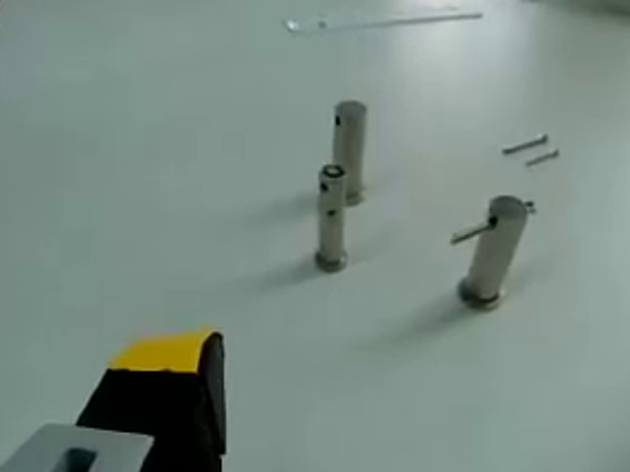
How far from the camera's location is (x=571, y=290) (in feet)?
0.790

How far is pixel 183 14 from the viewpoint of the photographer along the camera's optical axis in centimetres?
53.8

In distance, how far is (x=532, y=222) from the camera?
0.283 m

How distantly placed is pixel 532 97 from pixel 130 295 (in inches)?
15.56

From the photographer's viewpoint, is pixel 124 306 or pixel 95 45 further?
pixel 95 45

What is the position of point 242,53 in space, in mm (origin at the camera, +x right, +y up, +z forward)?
(-82, 183, 454)

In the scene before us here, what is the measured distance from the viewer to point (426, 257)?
26.5 centimetres

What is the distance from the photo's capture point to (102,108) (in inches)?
14.68

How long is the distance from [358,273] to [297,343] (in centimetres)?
5.7

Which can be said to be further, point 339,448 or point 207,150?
point 207,150

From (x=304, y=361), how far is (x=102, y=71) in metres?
0.367

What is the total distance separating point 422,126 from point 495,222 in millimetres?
186

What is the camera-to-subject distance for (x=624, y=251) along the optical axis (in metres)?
0.259

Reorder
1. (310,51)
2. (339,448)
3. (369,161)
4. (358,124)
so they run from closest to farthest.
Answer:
(339,448)
(358,124)
(369,161)
(310,51)

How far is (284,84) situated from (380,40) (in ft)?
0.511

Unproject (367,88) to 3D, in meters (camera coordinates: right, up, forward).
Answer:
(0.046, 0.133, 0.406)

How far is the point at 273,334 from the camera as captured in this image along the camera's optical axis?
23.0cm

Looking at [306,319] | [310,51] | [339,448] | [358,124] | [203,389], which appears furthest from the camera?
[310,51]

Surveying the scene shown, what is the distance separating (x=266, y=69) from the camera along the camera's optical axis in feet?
1.410

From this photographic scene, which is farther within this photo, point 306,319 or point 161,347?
point 306,319

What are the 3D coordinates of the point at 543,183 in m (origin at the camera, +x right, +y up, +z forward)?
(0.168, 0.036, 0.312)

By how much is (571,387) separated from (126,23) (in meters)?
0.593

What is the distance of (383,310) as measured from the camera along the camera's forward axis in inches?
9.46
